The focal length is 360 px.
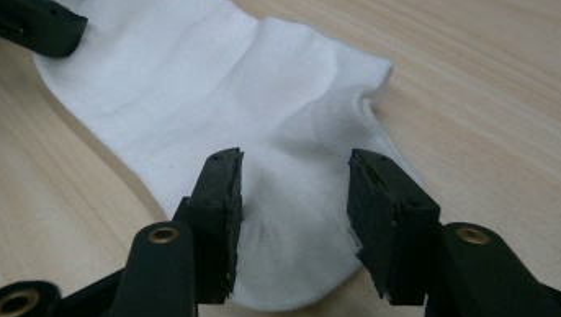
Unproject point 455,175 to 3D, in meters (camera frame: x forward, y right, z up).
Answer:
(0.119, 0.057, -0.006)

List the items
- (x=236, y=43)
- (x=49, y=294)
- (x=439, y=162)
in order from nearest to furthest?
1. (x=49, y=294)
2. (x=439, y=162)
3. (x=236, y=43)

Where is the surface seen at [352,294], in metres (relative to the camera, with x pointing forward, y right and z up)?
(0.100, 0.020, -0.038)

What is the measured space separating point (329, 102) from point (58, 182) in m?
0.105

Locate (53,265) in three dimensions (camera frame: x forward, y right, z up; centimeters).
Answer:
(11.6, -7.7, -3.6)

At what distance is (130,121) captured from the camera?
12.9cm

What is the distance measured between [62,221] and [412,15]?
0.527 ft

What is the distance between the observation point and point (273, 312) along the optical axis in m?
0.093

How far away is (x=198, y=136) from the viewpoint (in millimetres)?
117

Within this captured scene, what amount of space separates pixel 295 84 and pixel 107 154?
7.4 centimetres

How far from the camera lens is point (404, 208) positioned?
2.67 inches

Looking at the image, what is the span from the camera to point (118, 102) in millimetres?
136

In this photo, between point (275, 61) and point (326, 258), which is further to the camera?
point (275, 61)

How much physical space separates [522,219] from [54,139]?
0.170 meters

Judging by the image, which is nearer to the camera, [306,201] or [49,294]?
[49,294]

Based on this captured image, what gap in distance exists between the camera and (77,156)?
0.443 feet

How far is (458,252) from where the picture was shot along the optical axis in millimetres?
63

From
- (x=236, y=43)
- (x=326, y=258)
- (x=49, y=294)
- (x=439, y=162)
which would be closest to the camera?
(x=49, y=294)

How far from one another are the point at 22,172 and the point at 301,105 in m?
0.112

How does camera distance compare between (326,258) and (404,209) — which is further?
(326,258)

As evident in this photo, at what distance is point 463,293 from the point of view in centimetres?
5.6

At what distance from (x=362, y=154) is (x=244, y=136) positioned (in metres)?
0.039

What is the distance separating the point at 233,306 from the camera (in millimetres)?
93
